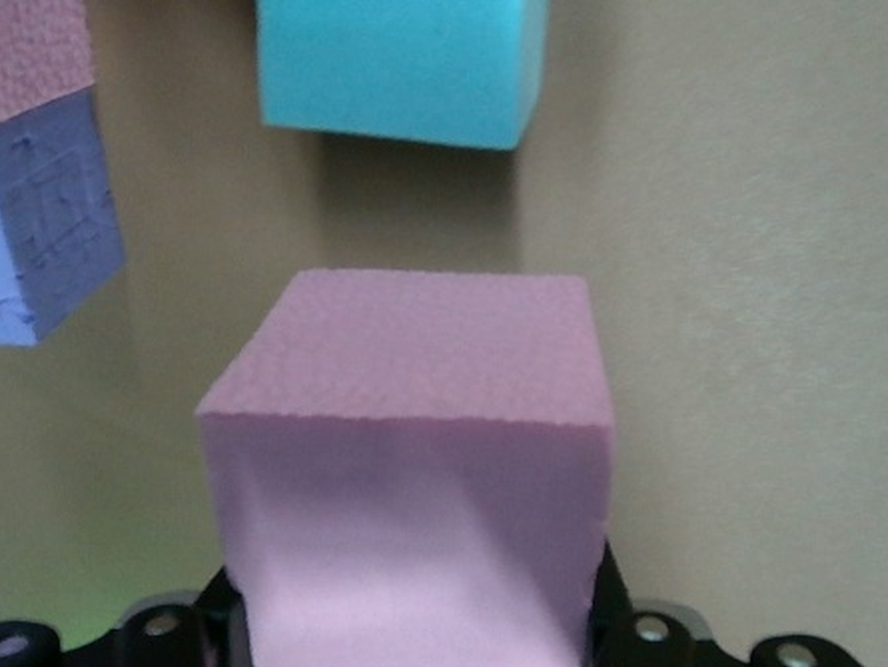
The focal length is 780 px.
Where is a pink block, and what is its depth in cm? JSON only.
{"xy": [408, 432], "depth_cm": 10.8}
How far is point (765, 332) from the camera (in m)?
0.241
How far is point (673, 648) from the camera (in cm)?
11.0
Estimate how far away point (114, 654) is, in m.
0.111
